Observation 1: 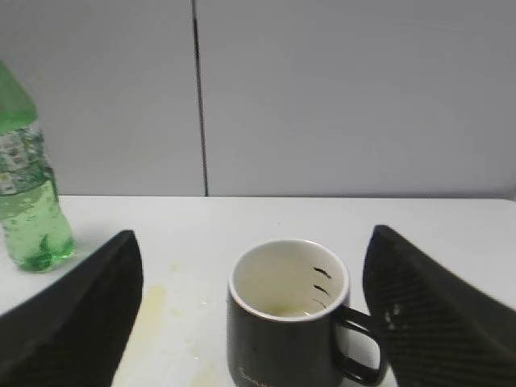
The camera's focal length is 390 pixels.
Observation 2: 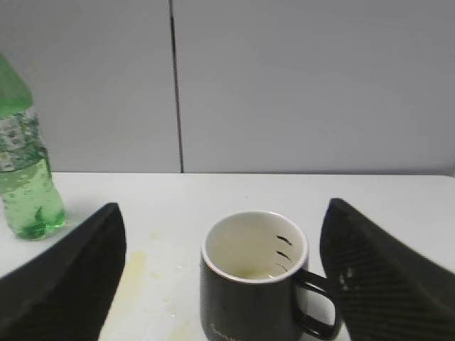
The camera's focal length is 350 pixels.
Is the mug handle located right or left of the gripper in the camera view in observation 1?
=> Right.
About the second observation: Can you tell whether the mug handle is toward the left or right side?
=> Right.
